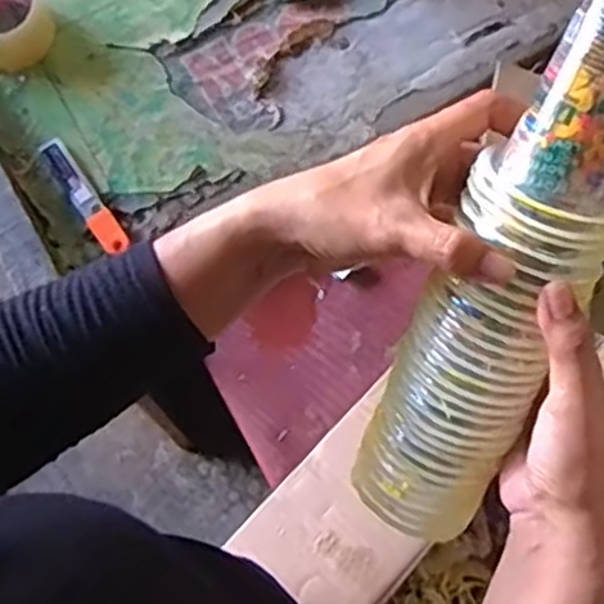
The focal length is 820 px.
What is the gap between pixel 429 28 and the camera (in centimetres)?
88.0

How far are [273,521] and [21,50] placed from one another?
0.563 meters

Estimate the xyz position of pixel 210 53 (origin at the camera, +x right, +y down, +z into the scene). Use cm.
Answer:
(-9.9, -26.8, 87.9)

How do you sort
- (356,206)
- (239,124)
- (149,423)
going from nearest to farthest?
(356,206) < (239,124) < (149,423)

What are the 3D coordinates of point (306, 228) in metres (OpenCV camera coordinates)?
(0.002, -0.034, 0.381)

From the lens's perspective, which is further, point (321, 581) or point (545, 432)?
point (321, 581)

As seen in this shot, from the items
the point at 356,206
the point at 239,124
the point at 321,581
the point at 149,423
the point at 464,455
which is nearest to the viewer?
the point at 356,206

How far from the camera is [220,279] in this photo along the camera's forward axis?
402 mm

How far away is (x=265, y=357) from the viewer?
31.80 inches

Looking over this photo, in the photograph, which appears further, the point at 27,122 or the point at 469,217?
the point at 27,122

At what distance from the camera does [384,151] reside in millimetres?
385

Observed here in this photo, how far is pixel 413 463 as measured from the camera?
433 mm

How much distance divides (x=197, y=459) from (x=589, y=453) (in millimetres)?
1153

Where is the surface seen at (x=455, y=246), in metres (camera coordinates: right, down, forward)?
(0.066, -0.024, 0.351)

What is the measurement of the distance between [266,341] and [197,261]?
41.9cm

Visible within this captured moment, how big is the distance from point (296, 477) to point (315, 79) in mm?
435

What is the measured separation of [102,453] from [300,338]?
2.465 ft

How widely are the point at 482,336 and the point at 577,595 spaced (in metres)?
0.127

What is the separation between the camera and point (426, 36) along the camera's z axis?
876 mm

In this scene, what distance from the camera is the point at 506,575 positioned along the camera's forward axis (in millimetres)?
409

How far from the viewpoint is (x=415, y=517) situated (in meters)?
0.443

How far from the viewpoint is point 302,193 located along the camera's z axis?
15.07 inches
